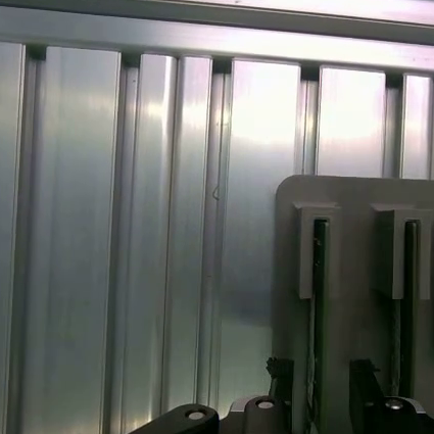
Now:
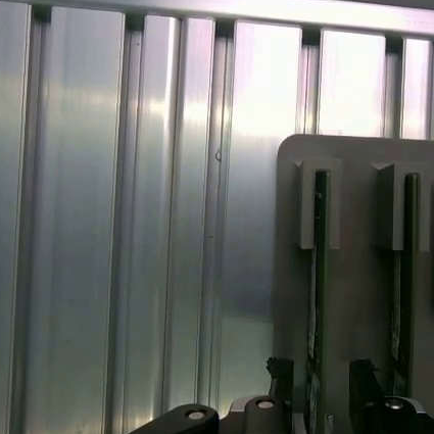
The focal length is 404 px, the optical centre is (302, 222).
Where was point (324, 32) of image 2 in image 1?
[323, 69]
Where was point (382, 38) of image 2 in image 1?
[382, 75]
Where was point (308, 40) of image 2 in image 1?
[307, 75]
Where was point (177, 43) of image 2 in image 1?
[174, 81]
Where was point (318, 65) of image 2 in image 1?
[317, 99]
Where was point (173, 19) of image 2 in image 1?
[169, 58]
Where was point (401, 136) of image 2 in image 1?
[402, 170]
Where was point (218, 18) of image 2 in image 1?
[215, 56]
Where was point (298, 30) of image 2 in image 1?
[297, 67]
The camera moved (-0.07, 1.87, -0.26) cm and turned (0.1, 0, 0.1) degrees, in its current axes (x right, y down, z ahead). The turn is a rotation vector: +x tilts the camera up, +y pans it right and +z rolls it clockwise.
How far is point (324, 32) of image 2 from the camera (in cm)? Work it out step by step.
In image 1: (323, 69)
Lens distortion: small
Corrected for the turn = (323, 69) rotated by (-0.1, 0, -0.1) degrees = (323, 70)
Parallax in y = 70 - 32 = 38 px
Pixels from centre = 70 - 222 = -152 px
Depth = (focal length * move down - pixels from centre * move ahead) / parallax = (404 * 1.87 - (-152) * (-0.26)) / 38 = (755.48 - 39.52) / 38 = 715.96 / 38 = 18.8 cm
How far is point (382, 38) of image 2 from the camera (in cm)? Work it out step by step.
In image 1: (382, 75)
Lens distortion: small
Corrected for the turn = (382, 75) rotated by (-0.1, 0, -0.1) degrees = (382, 76)
Parallax in y = 76 - 38 = 38 px
Pixels from centre = 76 - 222 = -146 px
Depth = (focal length * move down - pixels from centre * move ahead) / parallax = (404 * 1.87 - (-146) * (-0.26)) / 38 = (755.48 - 37.96) / 38 = 717.52 / 38 = 18.9 cm
